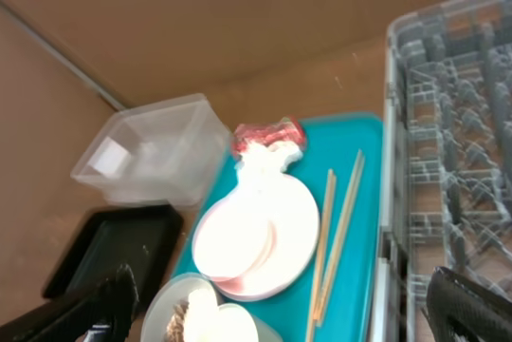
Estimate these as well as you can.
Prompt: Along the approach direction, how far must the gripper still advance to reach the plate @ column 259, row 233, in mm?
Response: 290 millimeters.

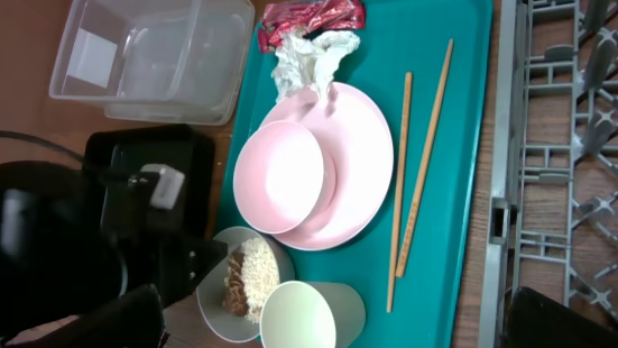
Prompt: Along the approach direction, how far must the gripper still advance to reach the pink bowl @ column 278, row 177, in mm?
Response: 308 millimeters.

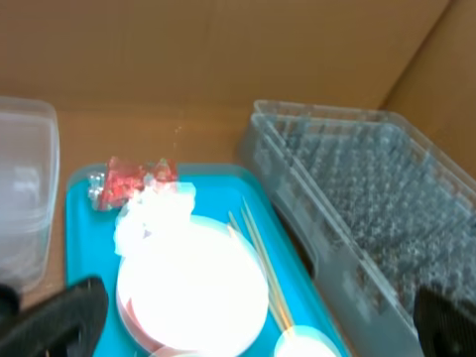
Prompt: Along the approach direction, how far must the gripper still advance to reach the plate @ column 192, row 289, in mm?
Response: 234 millimeters.

